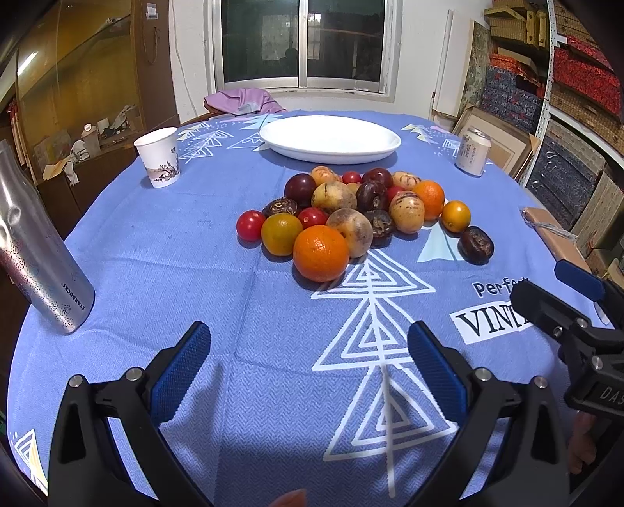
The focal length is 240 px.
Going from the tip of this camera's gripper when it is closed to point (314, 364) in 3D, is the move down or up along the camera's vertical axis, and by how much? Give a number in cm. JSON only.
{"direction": "down", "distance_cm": 3.6}

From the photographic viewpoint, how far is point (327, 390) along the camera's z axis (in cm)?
13.4

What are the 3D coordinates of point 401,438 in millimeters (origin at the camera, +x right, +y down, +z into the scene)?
(57, 110, 107)

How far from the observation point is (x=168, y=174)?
0.314 m

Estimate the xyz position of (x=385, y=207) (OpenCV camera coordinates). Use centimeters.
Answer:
(8.7, -5.6, 25.8)

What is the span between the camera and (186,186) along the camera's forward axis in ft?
1.039

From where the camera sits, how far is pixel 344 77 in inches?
48.72

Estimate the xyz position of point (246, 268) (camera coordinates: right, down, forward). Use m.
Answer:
(-0.055, 0.010, 0.208)

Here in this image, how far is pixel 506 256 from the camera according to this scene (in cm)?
22.4

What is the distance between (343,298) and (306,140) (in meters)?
0.353

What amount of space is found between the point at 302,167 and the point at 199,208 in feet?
0.538

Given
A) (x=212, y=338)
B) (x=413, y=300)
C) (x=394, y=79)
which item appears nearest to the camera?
(x=212, y=338)

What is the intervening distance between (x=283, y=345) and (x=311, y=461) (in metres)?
0.082

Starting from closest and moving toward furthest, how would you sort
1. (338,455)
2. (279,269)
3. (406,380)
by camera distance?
(338,455) → (406,380) → (279,269)

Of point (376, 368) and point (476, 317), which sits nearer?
point (376, 368)

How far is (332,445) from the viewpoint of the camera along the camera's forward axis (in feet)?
0.355

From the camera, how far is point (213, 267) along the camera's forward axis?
0.207 meters

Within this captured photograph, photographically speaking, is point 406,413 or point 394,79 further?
point 394,79

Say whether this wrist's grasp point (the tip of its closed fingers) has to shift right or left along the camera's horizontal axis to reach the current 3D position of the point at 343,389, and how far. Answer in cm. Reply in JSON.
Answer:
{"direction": "right", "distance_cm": 2.2}

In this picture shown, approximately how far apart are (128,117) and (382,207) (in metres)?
1.404

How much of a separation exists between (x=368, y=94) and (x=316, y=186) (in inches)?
56.47

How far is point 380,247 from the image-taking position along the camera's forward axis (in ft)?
0.760

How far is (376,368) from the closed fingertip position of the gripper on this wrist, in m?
0.062

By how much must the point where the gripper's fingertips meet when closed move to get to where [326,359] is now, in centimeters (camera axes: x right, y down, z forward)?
(1.2, 3.4, 2.0)

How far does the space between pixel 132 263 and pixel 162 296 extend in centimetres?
7.1

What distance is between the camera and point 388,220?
0.742 feet

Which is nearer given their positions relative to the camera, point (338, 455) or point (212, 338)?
point (338, 455)
